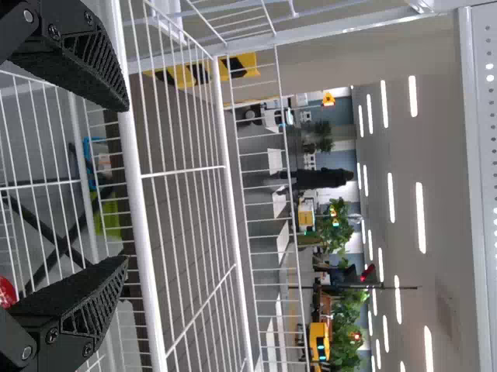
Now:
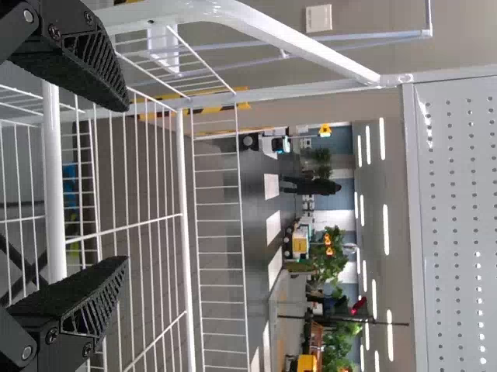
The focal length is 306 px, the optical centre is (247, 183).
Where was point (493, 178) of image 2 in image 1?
out of view
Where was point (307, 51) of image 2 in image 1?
out of view
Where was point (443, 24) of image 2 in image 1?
out of view
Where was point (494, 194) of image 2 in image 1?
out of view
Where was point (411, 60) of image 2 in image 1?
hidden
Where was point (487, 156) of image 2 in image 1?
out of view
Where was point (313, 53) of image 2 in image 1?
out of view
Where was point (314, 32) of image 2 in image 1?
out of view
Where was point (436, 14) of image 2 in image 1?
out of view
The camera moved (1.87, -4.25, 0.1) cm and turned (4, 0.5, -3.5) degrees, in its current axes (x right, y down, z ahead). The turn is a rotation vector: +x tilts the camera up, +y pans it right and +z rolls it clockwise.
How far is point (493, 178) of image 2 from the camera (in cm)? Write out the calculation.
In image 1: out of view, so can't triangulate
Estimated depth ≈ 40.4 cm
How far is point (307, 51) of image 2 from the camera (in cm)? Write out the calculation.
In image 1: out of view, so can't triangulate
Estimated depth ≈ 30.9 cm
